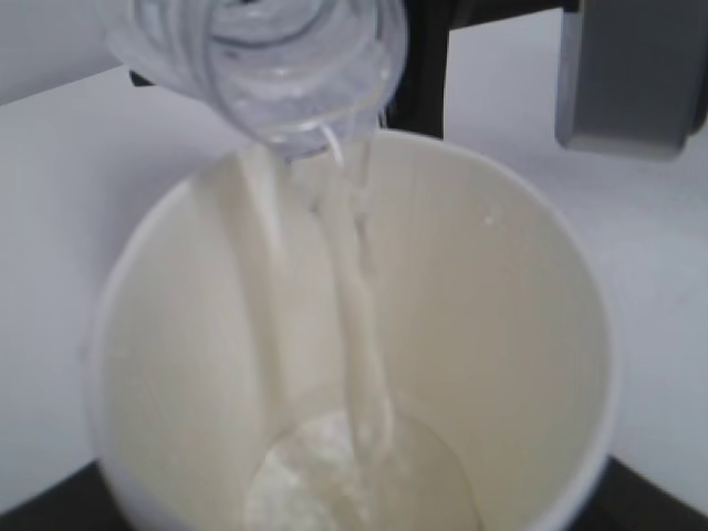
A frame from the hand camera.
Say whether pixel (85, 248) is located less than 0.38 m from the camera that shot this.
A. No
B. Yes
B. Yes

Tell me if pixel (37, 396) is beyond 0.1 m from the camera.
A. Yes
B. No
A. Yes

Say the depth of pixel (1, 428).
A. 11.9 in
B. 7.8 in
B. 7.8 in

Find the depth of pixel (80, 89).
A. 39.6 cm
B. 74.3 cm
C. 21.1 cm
A. 39.6 cm

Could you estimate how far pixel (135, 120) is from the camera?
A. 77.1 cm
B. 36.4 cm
B. 36.4 cm

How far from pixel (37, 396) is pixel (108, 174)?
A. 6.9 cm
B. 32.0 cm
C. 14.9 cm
C. 14.9 cm

